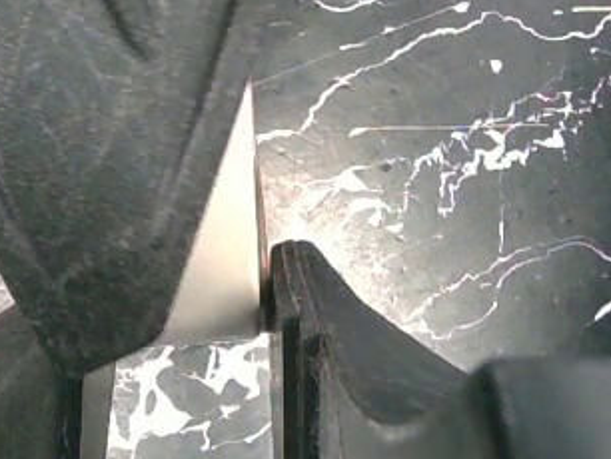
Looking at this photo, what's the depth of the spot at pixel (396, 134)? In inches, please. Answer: Estimated at 12.0 inches.
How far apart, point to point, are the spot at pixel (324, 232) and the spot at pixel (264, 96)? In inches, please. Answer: Approximately 2.2 inches.
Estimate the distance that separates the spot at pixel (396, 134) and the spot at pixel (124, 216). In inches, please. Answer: It's about 9.2 inches.
